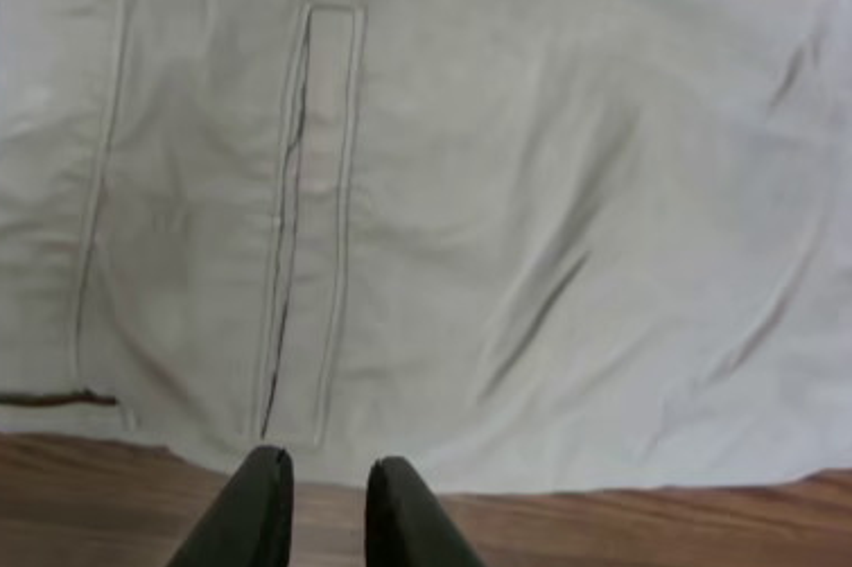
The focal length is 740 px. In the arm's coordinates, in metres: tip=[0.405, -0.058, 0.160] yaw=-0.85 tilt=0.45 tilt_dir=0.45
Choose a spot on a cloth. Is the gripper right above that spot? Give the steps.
Cloth: pixel (516, 152)
Spot straight below the gripper: (273, 319)
Offset right in the picture ≈ 0.080 m
Offset up in the picture ≈ 0.055 m
Picture right, in the arm's axes = (cos(yaw), sin(yaw)) = (cos(-0.85), sin(-0.85)) = (0.660, -0.751)
Picture up, in the arm's axes = (-sin(yaw), cos(yaw)) = (0.751, 0.660)
Move = offset right · picture right + offset up · picture up = 0.080 · (0.660, -0.751) + 0.055 · (0.751, 0.660) = (0.094, -0.024) m
New position = tip + move = (0.405, -0.058) + (0.094, -0.024) = (0.499, -0.082) m
Length of the move = √(0.094² + (-0.024)²) = 0.097 m
Lined up (within 0.02 m)? 0.097 ≥ 0.02, so no
